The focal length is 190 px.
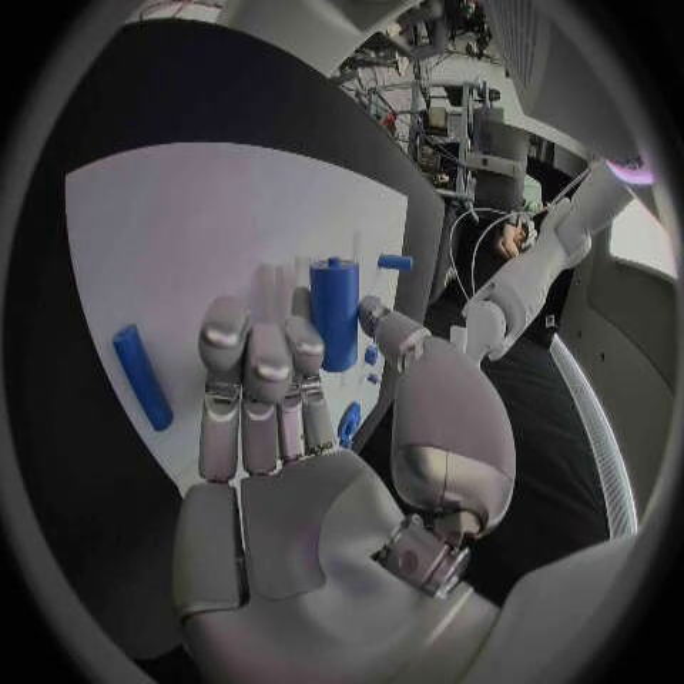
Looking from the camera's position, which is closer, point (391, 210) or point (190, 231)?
point (190, 231)

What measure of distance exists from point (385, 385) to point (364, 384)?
0.179 meters

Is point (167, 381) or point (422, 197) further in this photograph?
point (422, 197)

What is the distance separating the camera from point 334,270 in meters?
0.119

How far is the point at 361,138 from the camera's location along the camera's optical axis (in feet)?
0.530

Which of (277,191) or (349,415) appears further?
(349,415)

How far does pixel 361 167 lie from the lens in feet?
0.580

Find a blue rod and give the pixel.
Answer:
[141, 376]

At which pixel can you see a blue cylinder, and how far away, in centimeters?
(334, 315), 13.0 centimeters

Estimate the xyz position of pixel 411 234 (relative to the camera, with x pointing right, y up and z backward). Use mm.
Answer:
(149, 172, -347)

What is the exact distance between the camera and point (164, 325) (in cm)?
8.4

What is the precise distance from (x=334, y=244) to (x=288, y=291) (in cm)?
6.2

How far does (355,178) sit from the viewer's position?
0.174m

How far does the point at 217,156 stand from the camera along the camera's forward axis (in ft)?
0.256

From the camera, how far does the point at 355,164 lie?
169 millimetres

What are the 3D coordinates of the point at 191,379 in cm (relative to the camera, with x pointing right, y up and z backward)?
(-9.8, -2.1, -10.6)

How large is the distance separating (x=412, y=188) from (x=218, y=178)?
0.333 meters

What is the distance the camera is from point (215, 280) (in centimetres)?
10.4

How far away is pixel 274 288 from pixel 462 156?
4.259ft
